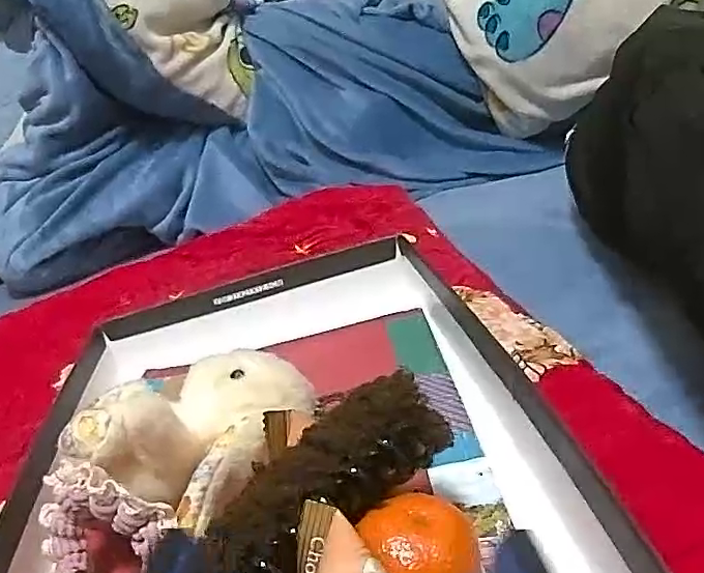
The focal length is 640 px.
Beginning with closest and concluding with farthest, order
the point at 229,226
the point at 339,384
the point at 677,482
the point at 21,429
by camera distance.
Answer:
the point at 677,482, the point at 339,384, the point at 21,429, the point at 229,226

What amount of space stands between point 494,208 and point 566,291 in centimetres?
22.7

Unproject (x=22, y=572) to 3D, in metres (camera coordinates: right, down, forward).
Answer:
(-0.130, 0.108, 0.207)

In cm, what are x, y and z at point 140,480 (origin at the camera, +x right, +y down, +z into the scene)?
(-7.6, 6.8, 21.1)

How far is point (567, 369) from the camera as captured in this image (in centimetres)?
29.0

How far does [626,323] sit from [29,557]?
0.333 metres

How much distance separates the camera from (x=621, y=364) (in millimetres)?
308

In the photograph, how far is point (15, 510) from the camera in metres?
0.227

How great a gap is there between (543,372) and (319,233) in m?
0.336

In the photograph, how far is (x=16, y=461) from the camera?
334mm

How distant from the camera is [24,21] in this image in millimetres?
794

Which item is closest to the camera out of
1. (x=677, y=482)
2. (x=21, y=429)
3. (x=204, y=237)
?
(x=677, y=482)

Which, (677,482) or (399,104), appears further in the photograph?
(399,104)

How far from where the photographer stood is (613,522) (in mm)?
158

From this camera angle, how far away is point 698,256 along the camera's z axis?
22.2cm

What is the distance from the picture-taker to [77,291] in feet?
2.091

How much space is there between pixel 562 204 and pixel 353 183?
0.857ft

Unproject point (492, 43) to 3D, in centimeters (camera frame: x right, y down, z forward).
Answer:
(17.0, -30.3, 73.1)

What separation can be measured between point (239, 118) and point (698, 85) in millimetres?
653

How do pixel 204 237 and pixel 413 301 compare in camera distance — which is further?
pixel 204 237

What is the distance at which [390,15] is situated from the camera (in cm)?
83.2

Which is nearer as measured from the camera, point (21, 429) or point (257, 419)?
point (257, 419)

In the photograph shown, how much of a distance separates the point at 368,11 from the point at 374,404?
0.777 metres
